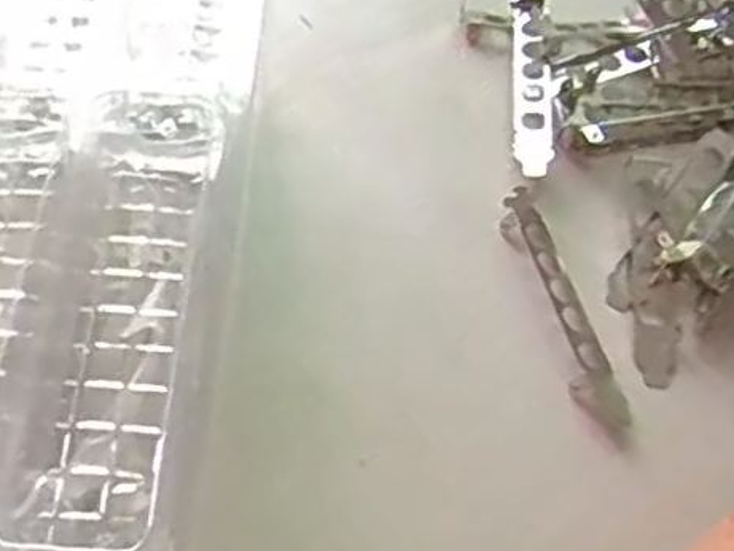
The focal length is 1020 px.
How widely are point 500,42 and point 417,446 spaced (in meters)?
0.237

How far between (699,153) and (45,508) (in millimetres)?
368

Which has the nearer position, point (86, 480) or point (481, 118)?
point (86, 480)

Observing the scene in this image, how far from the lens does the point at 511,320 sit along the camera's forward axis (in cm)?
46.9

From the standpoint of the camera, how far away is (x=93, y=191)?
0.364 metres

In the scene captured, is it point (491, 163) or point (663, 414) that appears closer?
point (663, 414)

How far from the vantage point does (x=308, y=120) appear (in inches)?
20.61

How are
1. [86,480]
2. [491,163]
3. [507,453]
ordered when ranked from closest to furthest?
[86,480], [507,453], [491,163]

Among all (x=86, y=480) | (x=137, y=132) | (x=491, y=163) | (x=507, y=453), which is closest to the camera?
(x=86, y=480)

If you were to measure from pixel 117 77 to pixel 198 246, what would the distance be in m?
0.084

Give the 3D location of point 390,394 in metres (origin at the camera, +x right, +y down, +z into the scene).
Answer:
(0.010, 0.051, 0.443)

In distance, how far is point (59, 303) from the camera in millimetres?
337

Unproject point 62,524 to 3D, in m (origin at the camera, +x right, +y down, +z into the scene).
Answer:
(-0.090, 0.074, 0.299)

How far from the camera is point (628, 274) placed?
19.09 inches

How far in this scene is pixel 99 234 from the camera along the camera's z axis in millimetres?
353

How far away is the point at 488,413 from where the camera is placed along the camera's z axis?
0.445m

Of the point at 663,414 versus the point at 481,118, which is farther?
the point at 481,118

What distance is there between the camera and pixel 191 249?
13.95 inches

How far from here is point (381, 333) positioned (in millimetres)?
460

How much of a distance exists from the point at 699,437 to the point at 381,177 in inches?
7.48

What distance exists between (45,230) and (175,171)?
0.171 feet

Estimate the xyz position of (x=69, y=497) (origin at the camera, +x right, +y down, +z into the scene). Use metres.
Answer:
(-0.090, 0.067, 0.304)

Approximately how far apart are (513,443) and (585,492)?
3.4cm
